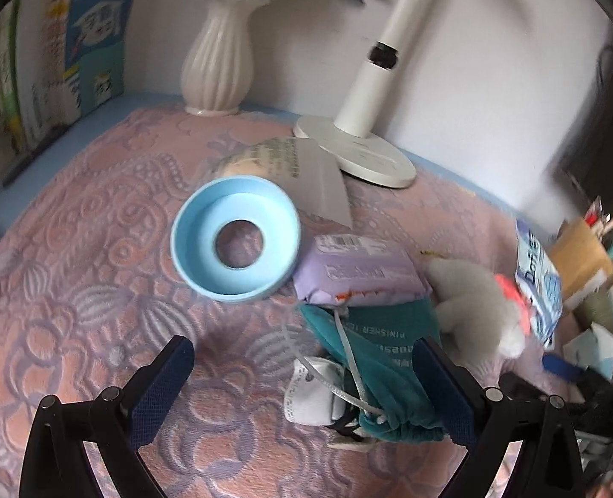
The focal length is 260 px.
distance from the white plush toy at pixel [475, 306] to the white vase at pixel [218, 63] - 0.334 m.
Distance (the pink patterned cloth at pixel [91, 276], the purple tissue pack at pixel [359, 272]) - 0.151 m.
estimated depth of the teal drawstring pouch at pixel [381, 362] - 0.105 m.
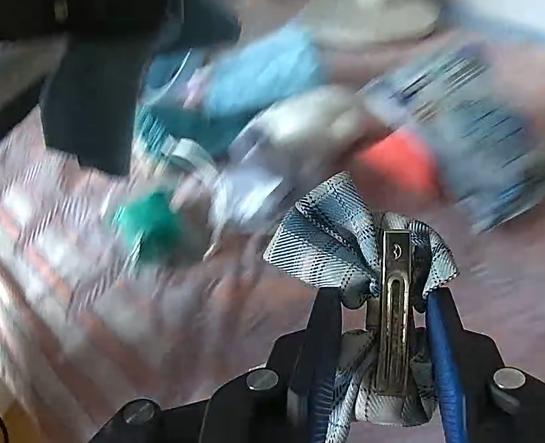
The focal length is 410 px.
distance from the plaid bow clip at pixel [358, 243] to the surface at [425, 442] - 0.117 m.
Distance (the surface at [492, 431], the surface at [237, 10]) - 0.548 m.
estimated depth of the surface at [160, 131] - 0.279 m.
